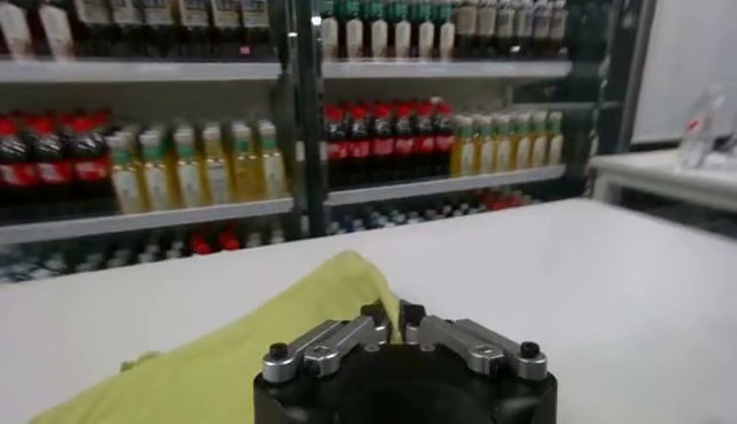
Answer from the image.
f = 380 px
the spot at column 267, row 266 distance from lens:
50.8 centimetres
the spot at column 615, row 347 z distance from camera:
34.7 centimetres
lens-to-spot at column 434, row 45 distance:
113.7 centimetres
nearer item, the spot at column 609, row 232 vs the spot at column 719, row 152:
The spot at column 609, row 232
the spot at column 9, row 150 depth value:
84.1 centimetres
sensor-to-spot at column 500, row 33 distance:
118.3 centimetres
